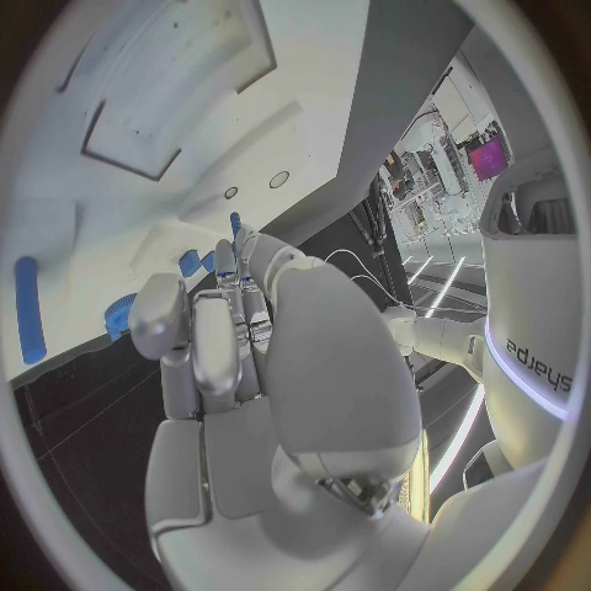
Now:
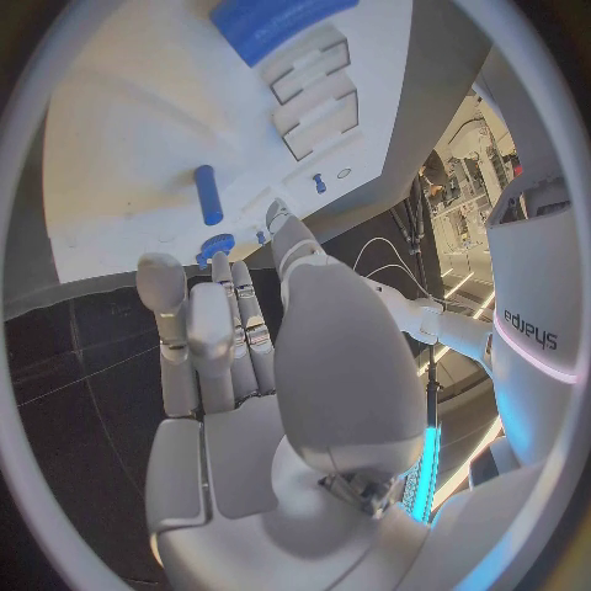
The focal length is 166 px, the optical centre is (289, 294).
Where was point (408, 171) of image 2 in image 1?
[369, 168]
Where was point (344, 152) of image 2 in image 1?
[270, 143]
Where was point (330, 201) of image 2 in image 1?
[270, 219]
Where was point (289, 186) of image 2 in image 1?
[190, 217]
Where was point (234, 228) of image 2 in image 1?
[138, 285]
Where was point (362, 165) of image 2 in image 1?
[308, 164]
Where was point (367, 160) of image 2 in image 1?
[315, 156]
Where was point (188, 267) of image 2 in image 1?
[107, 333]
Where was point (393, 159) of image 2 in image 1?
[352, 152]
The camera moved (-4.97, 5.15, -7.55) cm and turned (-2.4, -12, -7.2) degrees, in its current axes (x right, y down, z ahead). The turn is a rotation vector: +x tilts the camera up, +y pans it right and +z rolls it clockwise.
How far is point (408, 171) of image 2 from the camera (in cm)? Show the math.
In image 1: (369, 168)
Lens distortion: too large to triangulate
Depth ≈ 29.9 cm
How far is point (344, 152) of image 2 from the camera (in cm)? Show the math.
In image 1: (270, 143)
Lens distortion: too large to triangulate
Depth ≈ 17.2 cm
